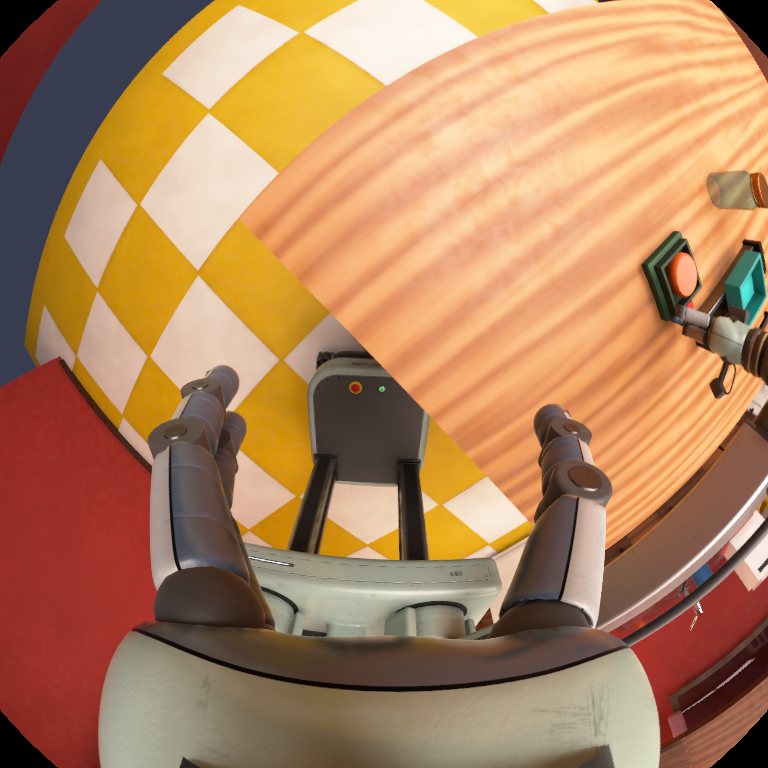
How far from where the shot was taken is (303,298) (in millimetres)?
1244

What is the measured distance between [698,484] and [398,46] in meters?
1.738

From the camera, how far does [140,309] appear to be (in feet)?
4.095

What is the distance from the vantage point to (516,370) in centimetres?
37.2

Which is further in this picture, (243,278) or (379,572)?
(243,278)

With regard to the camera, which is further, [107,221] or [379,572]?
[107,221]

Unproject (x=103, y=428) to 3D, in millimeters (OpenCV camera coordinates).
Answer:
(-1969, 312, 1471)

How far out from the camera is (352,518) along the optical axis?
173.5 centimetres

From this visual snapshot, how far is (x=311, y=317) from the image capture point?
127.6 cm

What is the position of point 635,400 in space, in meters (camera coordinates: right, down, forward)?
(0.421, 0.028, 0.386)

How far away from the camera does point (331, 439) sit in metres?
1.208

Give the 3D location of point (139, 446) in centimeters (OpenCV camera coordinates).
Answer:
(-169.9, 43.4, 160.1)

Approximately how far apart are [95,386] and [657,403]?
271.4 centimetres

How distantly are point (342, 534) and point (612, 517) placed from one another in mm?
1675

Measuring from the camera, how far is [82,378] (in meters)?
1.419

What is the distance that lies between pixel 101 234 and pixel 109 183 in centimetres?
30.8

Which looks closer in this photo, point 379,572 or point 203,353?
point 379,572

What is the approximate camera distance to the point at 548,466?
0.089m

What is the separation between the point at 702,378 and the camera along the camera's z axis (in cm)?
36.5

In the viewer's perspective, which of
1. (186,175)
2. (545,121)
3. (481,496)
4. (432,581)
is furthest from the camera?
(481,496)

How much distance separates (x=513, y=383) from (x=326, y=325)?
3.377ft

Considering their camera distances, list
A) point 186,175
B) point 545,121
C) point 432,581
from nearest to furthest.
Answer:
point 545,121
point 432,581
point 186,175

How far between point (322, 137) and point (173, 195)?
1369 millimetres
